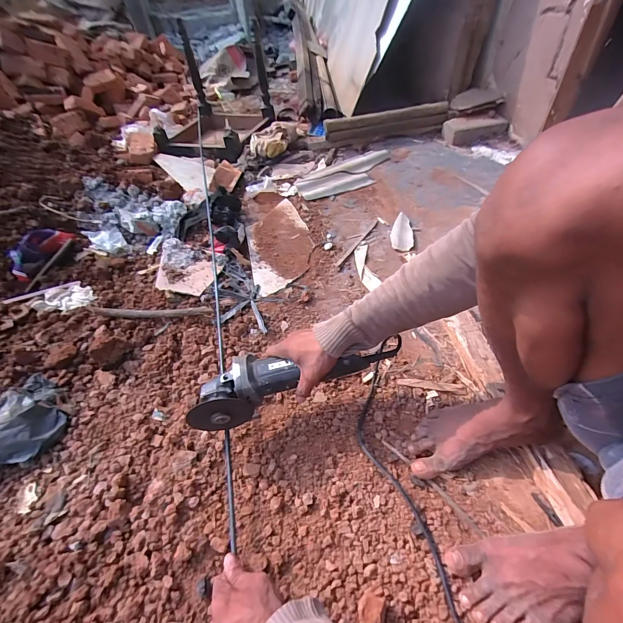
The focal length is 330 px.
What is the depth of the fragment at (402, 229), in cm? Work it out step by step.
Endpoints: (399, 212), (406, 252)
Real span ≈ 11.5 cm
Apparent span = sqrt((406 - 399)^2 + (252 - 212)^2) = 41 px
Distance = focal length * real span / apparent span = 330 * 11.5 / 41 = 92.6 cm
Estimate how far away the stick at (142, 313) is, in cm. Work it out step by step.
Endpoints: (93, 313), (213, 312)
Real span ≈ 27.5 cm
Apparent span = sqrt((213 - 93)^2 + (313 - 312)^2) = 120 px
Distance = focal length * real span / apparent span = 330 * 27.5 / 120 = 75.6 cm
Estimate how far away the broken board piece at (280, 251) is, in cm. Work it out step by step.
Endpoints: (264, 192), (279, 291)
Real span ≈ 28.8 cm
Apparent span = sqrt((279 - 264)^2 + (291 - 192)^2) = 100 px
Distance = focal length * real span / apparent span = 330 * 28.8 / 100 = 95.0 cm
